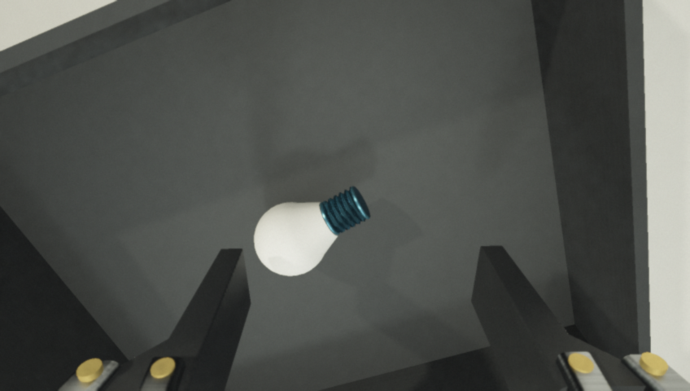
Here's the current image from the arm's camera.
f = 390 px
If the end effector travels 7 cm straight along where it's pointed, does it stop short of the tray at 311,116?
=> nope
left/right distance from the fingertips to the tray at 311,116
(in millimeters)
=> left by 18 mm
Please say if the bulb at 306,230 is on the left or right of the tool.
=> left
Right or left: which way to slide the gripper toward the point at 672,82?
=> right
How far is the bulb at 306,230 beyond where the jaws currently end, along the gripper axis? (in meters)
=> 0.013 m
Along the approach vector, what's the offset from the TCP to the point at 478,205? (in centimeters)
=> 3.6 cm
